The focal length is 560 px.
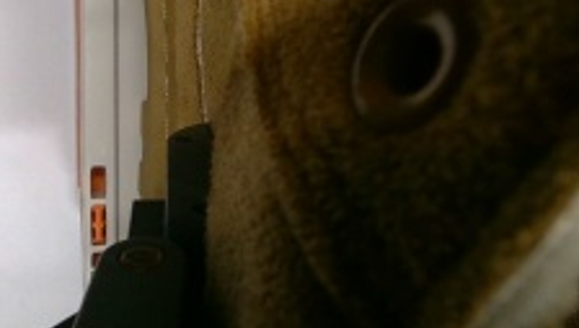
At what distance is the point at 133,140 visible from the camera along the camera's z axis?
0.530 feet

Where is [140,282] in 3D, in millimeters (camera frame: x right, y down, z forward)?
(-21, 17, 76)

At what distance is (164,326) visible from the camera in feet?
0.227

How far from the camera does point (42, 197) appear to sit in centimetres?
31.3

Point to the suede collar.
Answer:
(363, 156)

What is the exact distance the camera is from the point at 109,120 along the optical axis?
0.158 m

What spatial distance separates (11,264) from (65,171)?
2.54 inches

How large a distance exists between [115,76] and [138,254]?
3.54 inches

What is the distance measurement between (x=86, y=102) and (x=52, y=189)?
0.183m

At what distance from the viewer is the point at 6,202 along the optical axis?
306 millimetres

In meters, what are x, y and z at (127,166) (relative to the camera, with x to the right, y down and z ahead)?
(-0.048, 0.001, 0.162)

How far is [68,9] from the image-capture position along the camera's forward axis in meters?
0.305

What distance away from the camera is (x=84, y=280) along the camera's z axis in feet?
1.081

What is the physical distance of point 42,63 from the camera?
0.995ft
